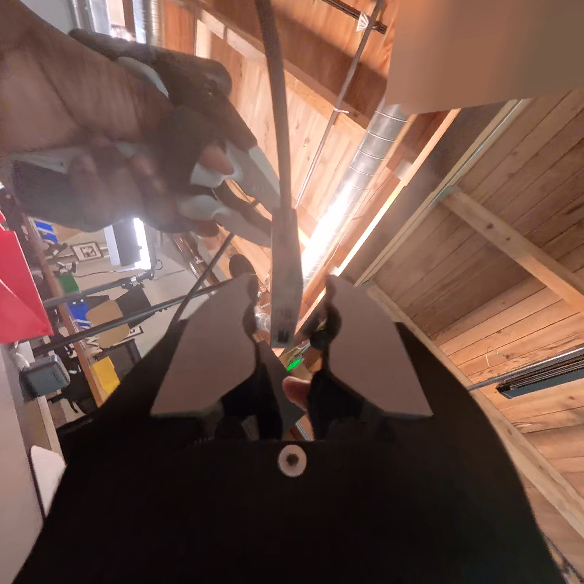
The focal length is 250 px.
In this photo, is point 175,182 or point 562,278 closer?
point 175,182

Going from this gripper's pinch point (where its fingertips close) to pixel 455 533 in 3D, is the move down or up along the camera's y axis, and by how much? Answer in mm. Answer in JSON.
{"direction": "down", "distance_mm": 49}

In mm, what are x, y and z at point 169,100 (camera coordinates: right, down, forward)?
(-73, -114, 145)

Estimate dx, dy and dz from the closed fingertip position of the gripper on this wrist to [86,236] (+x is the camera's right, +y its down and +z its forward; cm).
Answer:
(-384.3, -103.6, 443.9)

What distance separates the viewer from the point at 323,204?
3.165m

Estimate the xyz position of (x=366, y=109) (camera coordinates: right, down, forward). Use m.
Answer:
(0.731, -1.792, 2.399)

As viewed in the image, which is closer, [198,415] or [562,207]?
[198,415]

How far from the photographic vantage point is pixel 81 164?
119mm

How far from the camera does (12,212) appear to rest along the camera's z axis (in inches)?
84.61

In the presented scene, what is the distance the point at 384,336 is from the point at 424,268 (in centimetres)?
277.3

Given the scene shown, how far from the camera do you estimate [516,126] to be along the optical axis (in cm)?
172.5

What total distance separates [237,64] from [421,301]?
158.42 inches

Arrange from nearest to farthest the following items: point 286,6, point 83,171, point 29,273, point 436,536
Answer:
1. point 436,536
2. point 83,171
3. point 29,273
4. point 286,6

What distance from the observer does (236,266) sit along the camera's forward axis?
5.573 feet

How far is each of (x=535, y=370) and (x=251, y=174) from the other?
8.092ft

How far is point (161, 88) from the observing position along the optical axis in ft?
0.476

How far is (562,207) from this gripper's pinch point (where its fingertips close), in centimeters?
249.3

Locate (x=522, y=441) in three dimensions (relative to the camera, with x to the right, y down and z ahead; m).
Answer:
(2.154, 1.402, 2.294)

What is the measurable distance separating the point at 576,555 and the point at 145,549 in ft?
14.325

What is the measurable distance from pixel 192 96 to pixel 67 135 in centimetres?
6.9

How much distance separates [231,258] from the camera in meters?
1.723

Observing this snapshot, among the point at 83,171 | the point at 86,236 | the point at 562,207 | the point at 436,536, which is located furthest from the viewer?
the point at 86,236

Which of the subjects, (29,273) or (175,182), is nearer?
(175,182)

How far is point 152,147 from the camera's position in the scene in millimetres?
139

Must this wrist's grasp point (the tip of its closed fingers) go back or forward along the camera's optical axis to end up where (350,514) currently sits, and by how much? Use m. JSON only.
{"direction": "back", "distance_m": 0.102}

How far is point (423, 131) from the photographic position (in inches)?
83.20

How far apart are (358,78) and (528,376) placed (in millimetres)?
2952
